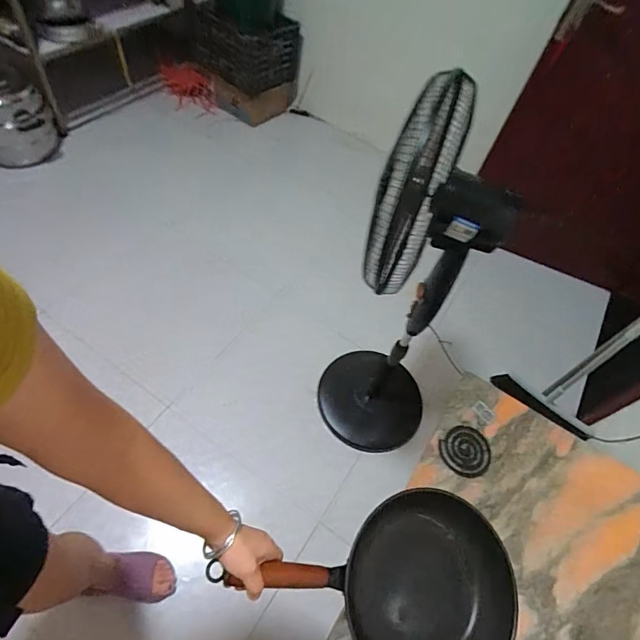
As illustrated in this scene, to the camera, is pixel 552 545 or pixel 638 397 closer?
pixel 552 545

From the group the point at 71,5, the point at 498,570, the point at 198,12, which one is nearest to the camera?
the point at 498,570

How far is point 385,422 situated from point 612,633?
0.773m

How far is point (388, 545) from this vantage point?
0.767 m

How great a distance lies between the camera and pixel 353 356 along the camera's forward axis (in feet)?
5.247

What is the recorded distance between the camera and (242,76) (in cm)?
226.1

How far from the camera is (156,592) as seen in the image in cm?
106.6

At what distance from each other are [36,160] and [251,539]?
2.183 meters

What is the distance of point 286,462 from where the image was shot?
1355mm

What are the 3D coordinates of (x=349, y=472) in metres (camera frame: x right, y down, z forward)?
(0.093, 0.487, 1.352)

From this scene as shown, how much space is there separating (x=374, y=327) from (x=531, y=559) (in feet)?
3.195

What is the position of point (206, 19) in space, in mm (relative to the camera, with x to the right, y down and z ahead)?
(-619, -1647, 2317)

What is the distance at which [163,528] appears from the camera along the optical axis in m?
1.238

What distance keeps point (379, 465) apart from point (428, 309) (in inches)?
23.44

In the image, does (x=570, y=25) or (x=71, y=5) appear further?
(x=71, y=5)

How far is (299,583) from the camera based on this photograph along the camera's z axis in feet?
1.947

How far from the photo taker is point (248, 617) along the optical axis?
3.648ft

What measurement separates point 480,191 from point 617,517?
0.744 meters

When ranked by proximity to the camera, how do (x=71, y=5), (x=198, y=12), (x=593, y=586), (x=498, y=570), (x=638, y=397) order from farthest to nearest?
(x=198, y=12)
(x=71, y=5)
(x=638, y=397)
(x=593, y=586)
(x=498, y=570)

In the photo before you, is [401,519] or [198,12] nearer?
[401,519]

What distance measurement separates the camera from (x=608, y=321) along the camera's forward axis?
200.5cm

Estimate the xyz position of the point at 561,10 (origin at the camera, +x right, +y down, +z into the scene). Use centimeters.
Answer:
(69.7, -89.2, 121.8)

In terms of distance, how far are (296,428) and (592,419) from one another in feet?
3.257
